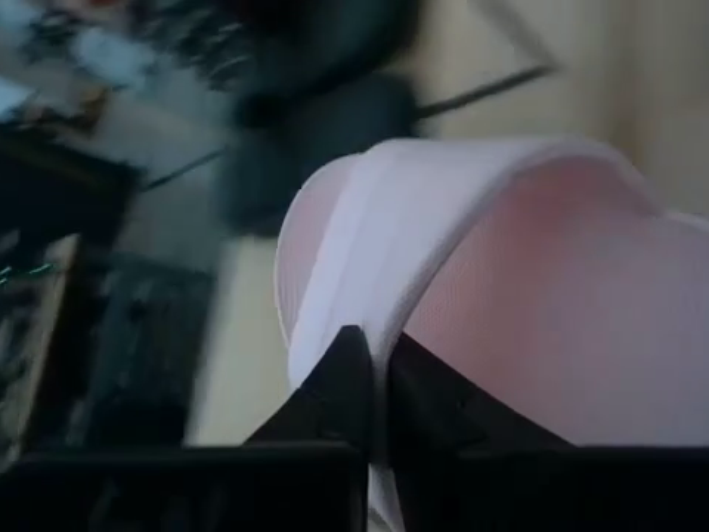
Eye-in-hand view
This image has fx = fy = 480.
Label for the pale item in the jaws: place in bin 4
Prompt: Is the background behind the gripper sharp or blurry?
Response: The background is quite blurry, with little clear detail.

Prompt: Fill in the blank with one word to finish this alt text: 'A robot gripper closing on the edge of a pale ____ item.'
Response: Pink

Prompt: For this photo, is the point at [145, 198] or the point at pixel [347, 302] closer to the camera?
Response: point at pixel [347, 302]

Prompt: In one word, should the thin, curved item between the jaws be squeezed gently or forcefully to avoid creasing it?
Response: Gently

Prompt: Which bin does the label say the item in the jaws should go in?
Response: Bin 4

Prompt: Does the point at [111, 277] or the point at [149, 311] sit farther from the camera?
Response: point at [149, 311]

